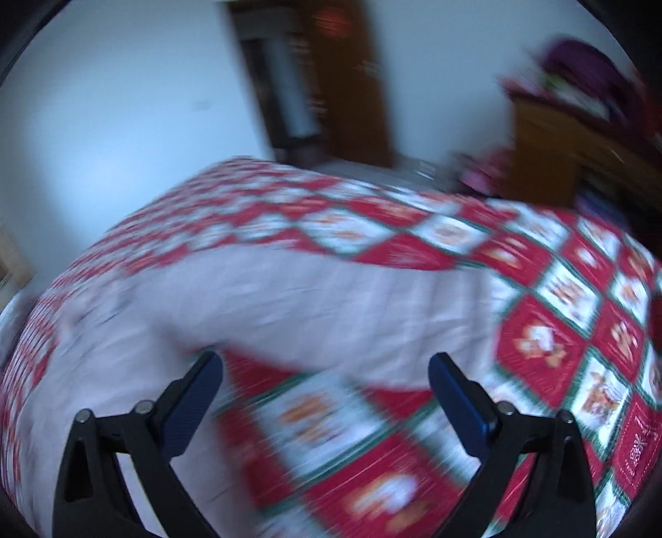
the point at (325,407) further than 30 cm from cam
no
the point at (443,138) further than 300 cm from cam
no
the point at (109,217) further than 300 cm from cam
no
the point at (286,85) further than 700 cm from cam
no
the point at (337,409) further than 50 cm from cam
no
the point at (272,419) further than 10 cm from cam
yes
